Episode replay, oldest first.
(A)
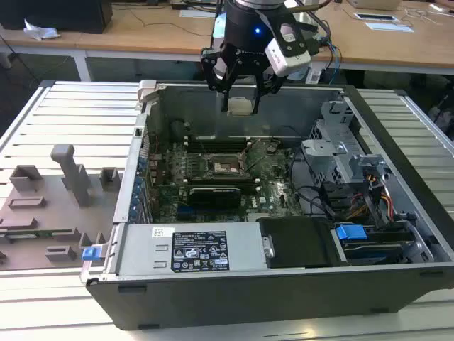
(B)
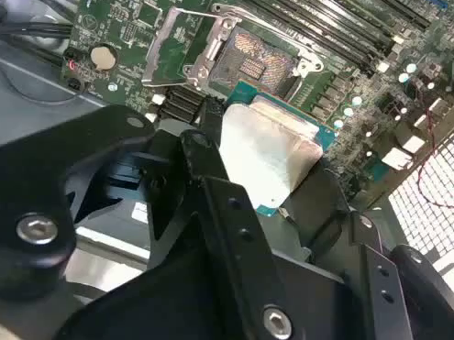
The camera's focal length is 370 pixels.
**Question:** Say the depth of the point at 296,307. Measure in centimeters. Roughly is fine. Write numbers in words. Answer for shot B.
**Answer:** Seven centimetres.

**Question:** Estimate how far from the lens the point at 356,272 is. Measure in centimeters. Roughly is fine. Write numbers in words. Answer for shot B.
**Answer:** Nine centimetres.

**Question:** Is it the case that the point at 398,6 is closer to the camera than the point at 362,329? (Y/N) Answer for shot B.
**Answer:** N.

